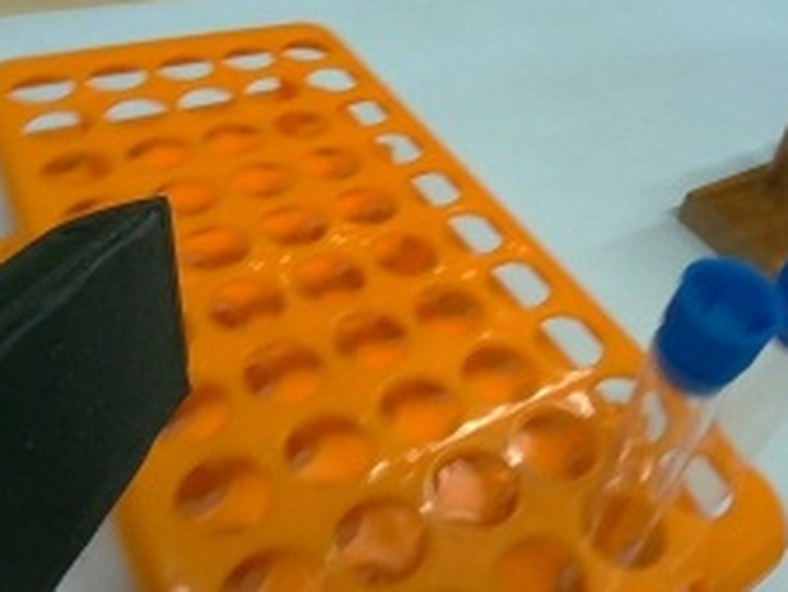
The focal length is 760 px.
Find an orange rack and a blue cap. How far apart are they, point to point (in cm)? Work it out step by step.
Orange rack: at (369, 474), depth ≈ 15.7 cm
Blue cap: at (723, 313), depth ≈ 11.5 cm
Gap across the image ≈ 7.2 cm
Depth gap = 15.7 - 11.5 = 4.2 cm
Distance = √(gap across the image² + depth gap²) = √(7.2² + 4.2²) = 8.3 cm
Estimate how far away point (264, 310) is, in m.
0.189
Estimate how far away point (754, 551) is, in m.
0.159
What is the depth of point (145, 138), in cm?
22.8
